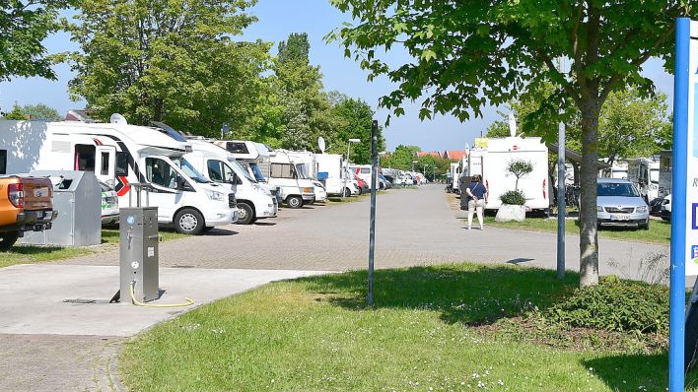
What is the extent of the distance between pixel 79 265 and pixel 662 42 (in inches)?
421

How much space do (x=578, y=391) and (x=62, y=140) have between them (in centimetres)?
1813

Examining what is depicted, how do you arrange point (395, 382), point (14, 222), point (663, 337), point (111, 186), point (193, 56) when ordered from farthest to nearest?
point (193, 56) > point (111, 186) > point (14, 222) > point (663, 337) > point (395, 382)

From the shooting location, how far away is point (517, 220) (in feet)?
97.5

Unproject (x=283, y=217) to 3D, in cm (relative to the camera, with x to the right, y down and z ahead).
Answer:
(-247, 80, 3205)

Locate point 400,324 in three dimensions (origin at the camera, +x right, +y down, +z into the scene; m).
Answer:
(0.53, 1.32, 8.66)

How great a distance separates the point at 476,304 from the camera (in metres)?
9.80

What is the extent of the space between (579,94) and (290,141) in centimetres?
5556

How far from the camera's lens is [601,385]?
6.20 m

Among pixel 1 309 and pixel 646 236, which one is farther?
pixel 646 236

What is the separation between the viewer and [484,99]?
9.21 meters

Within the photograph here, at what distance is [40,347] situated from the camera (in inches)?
317

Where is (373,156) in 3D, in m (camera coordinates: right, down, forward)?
(0.28, -0.47, 9.77)

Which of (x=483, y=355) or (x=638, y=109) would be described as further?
(x=638, y=109)

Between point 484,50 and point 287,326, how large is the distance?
3449 millimetres

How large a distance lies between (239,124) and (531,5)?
1334 inches

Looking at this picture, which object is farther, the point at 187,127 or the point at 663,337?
the point at 187,127

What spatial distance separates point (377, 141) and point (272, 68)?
4533cm

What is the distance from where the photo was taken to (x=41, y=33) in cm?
2035

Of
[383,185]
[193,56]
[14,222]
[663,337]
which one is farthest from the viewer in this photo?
[383,185]

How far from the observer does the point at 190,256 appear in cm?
1712

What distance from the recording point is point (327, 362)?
6.98 meters

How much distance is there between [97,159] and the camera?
2163 centimetres
